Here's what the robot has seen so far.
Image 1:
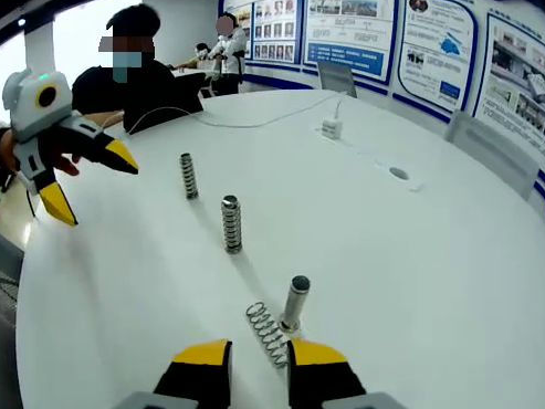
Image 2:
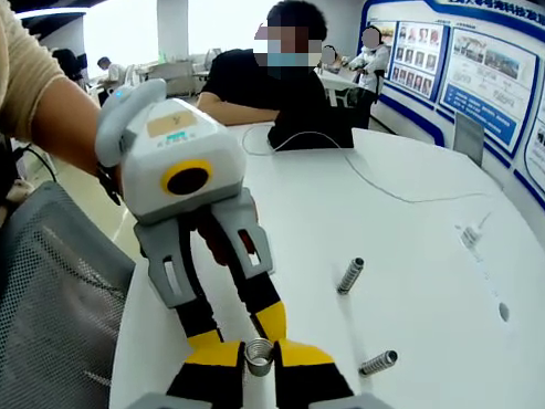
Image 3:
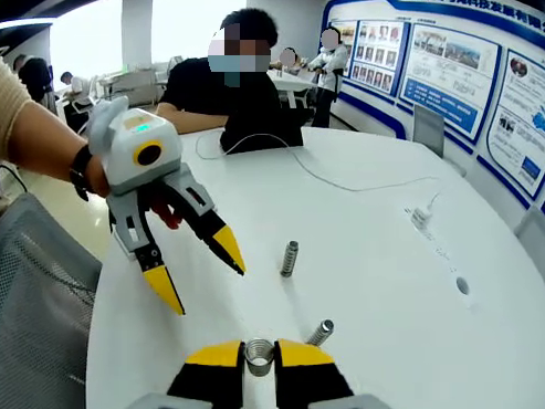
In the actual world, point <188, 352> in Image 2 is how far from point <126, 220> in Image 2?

61.3 inches or so.

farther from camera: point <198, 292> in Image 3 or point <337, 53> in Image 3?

Point <337, 53> in Image 3, by depth.

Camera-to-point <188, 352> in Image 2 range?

Point <188, 352> in Image 2 sits about 7.4 inches away.

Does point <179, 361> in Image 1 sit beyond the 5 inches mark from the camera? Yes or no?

no

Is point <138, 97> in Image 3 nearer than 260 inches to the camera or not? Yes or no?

yes

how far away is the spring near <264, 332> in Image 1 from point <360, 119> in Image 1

roughly 26.4 inches

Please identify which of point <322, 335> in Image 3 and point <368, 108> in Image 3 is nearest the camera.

The closer one is point <322, 335> in Image 3.

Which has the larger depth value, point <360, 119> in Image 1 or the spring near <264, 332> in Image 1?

Point <360, 119> in Image 1 sits farther back.

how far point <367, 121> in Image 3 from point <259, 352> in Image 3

Around 133.0 inches.

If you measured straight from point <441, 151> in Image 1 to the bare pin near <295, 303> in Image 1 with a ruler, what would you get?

Around 27.8 inches.

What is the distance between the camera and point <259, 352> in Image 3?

That's 4.3 inches.

